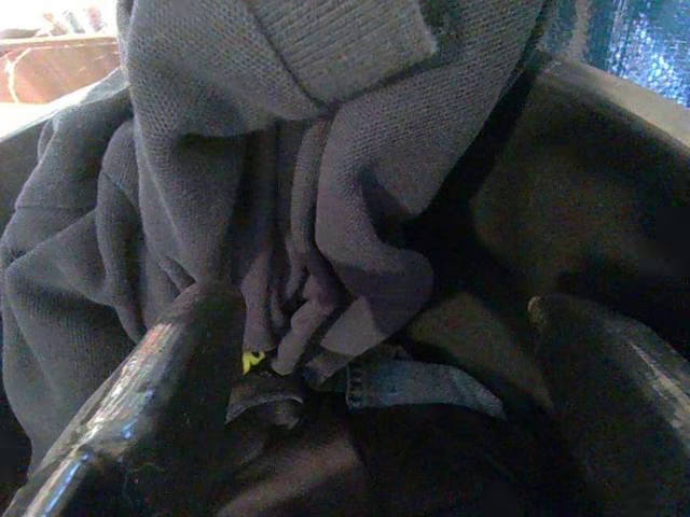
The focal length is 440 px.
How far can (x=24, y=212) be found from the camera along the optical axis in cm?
12.5

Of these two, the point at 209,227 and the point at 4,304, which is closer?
the point at 209,227

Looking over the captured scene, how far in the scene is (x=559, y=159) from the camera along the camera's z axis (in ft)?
0.362

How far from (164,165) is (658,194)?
4.14 inches

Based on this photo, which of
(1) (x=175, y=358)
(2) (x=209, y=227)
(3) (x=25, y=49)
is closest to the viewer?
(1) (x=175, y=358)

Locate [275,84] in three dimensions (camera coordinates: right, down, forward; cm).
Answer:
(-1.4, -3.3, 8.1)

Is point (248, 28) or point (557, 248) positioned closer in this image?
point (248, 28)

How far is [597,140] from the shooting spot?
3.90 inches

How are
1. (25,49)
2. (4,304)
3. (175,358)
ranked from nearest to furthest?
(175,358) < (4,304) < (25,49)

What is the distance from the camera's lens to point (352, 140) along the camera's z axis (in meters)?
0.094

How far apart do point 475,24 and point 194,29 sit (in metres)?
0.050

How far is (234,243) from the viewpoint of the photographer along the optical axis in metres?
0.126

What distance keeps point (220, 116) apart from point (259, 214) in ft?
0.117

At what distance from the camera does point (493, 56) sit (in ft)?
0.271

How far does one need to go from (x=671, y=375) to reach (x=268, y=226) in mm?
98

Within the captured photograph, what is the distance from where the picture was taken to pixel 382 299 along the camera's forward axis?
0.147 m

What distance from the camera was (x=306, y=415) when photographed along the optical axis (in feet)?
0.665

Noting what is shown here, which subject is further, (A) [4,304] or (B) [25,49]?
(B) [25,49]

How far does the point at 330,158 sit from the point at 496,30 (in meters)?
0.042

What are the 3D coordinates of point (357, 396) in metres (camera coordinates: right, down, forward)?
(0.005, 0.070, 0.221)

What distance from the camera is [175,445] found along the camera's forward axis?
0.063 m

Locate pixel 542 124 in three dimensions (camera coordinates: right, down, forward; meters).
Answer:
(0.049, -0.034, 0.109)

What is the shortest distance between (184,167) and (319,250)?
47mm
